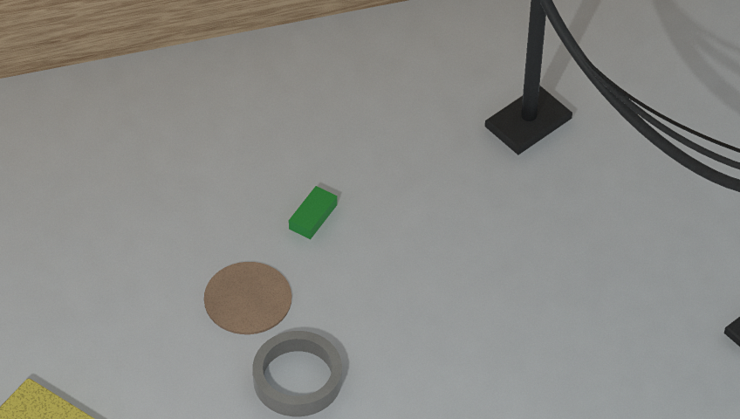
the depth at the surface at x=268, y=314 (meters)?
2.74 meters

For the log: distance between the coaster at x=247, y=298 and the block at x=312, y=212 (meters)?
0.14 meters

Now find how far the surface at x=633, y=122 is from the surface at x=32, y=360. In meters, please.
0.72 meters

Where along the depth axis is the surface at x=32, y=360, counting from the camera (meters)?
2.70 meters

